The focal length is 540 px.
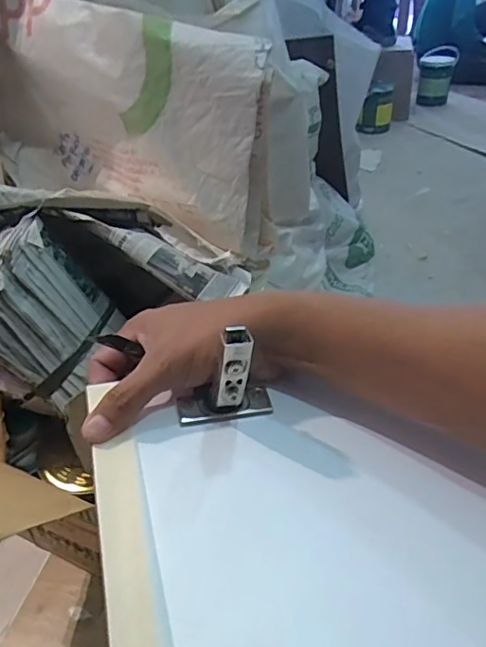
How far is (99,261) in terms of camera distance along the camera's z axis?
2.807 feet

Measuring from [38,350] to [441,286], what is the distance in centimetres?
119.6

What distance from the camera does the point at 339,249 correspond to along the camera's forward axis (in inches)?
56.08

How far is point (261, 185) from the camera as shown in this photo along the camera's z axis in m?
0.811

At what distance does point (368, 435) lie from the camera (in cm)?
34.4

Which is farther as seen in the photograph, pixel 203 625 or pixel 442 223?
pixel 442 223

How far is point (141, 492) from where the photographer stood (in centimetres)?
29.8

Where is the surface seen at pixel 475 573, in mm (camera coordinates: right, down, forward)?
(126, 136, 286)

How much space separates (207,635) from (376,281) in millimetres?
1318

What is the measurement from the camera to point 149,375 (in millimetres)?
320

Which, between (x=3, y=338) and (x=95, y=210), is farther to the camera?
(x=95, y=210)

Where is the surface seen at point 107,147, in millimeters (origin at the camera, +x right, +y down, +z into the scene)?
(-212, -275, 846)

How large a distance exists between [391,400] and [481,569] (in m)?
0.102

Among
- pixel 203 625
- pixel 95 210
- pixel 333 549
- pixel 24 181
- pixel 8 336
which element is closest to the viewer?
pixel 203 625

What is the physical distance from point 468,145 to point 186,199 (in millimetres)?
2046

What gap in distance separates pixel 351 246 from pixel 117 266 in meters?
0.771

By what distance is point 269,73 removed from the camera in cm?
70.7

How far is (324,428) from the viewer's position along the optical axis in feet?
1.128

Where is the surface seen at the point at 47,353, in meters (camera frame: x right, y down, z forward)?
(-0.244, 0.037, 0.668)

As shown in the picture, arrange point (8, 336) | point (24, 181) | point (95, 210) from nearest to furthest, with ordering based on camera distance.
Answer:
1. point (8, 336)
2. point (95, 210)
3. point (24, 181)

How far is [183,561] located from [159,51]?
0.629 m

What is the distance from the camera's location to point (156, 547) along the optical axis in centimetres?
27.7

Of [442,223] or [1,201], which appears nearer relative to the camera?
[1,201]
